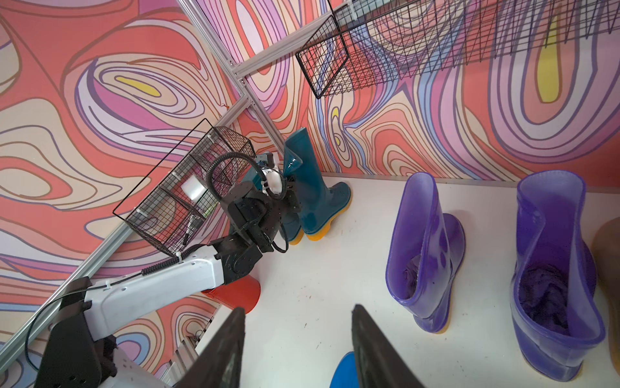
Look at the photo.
[request] Which is the more faraway one, pixel column 58, row 105 or pixel column 230, row 58?
(A) pixel column 230, row 58 (B) pixel column 58, row 105
[reply] A
[request] dist pixel column 58, row 105 to pixel column 230, row 58?
(A) 11 cm (B) 46 cm (C) 22 cm
[reply] B
[request] So how far away from us is pixel column 167, row 239 in this picture?
(A) 63 cm (B) 29 cm
[reply] A
[request] I want to know how far pixel column 498, row 234 is from the camera.
(A) 46 cm (B) 22 cm
[reply] A
